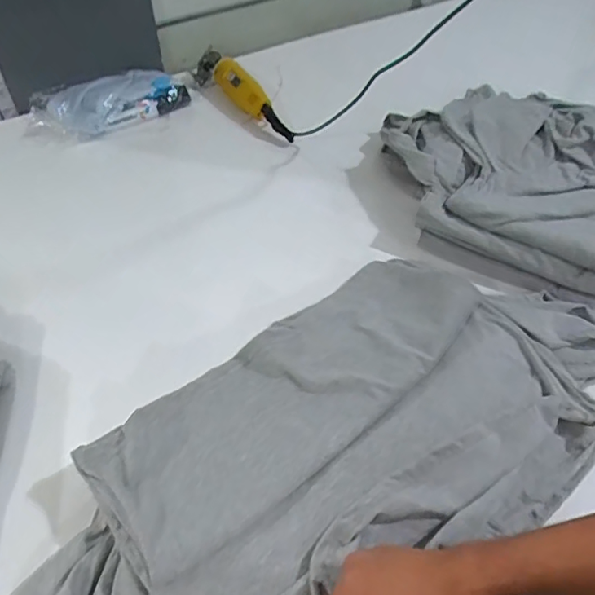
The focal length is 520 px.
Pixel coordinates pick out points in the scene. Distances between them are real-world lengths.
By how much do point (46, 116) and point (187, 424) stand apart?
76.4cm

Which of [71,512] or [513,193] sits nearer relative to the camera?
[71,512]

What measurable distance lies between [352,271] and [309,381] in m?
0.260

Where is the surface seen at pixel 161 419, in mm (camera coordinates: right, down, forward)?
(-150, 135, 574)

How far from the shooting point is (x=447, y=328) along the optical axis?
66.1cm

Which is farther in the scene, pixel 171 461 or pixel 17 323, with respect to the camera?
pixel 17 323

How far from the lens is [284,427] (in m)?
0.583

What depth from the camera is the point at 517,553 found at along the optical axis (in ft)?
1.348

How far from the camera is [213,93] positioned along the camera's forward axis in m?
1.149

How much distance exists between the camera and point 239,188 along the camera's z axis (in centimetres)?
90.4

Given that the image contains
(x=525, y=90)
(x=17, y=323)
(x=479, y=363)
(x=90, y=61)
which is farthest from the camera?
(x=525, y=90)

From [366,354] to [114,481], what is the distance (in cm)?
31.5

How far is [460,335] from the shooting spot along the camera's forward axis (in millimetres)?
659

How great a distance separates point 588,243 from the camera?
0.731 m

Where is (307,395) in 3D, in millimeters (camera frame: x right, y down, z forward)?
(12, 114, 604)

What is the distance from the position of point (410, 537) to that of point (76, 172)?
2.709 feet

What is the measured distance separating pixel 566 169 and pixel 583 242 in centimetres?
14.2

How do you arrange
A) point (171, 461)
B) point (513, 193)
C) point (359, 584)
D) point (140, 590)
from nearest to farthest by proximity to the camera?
point (359, 584), point (140, 590), point (171, 461), point (513, 193)

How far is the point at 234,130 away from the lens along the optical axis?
103.0 centimetres

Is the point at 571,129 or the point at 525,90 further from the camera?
the point at 525,90

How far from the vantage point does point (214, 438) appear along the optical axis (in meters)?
0.568

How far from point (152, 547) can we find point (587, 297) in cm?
63.9

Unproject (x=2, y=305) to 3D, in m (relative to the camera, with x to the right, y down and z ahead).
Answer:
(-0.421, 0.011, 0.742)
